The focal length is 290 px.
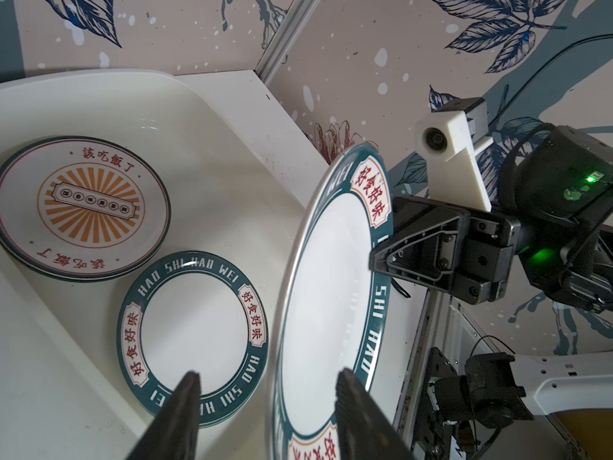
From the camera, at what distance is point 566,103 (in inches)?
22.27

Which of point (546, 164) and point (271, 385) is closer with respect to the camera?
point (271, 385)

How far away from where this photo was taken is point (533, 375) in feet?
1.554

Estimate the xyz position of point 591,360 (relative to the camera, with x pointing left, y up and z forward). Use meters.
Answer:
(-0.374, -0.162, 0.448)

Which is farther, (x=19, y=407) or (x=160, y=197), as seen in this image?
(x=160, y=197)

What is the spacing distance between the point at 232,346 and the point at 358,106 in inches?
23.85

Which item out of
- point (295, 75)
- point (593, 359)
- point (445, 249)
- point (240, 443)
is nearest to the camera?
point (445, 249)

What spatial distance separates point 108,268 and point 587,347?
95.6cm

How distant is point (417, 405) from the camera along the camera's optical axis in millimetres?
543

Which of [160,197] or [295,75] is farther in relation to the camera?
[295,75]

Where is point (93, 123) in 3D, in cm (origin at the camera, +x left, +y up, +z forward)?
(29.1, 13.7, 35.2)

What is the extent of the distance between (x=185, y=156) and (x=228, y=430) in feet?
1.212

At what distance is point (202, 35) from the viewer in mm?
552

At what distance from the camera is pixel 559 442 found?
2.664ft

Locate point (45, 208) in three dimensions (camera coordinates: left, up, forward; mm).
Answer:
(290, 22, 283)

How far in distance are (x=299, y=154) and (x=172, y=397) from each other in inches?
25.86

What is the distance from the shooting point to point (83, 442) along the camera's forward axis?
24.1 centimetres

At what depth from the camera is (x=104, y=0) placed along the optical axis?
361 mm

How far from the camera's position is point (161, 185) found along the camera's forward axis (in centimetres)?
37.5

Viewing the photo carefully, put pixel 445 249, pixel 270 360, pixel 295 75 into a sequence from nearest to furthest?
pixel 270 360 → pixel 445 249 → pixel 295 75

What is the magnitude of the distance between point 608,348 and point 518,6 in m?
0.676

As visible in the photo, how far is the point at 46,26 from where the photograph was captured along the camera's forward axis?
1.072 ft

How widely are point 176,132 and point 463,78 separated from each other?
1.855ft
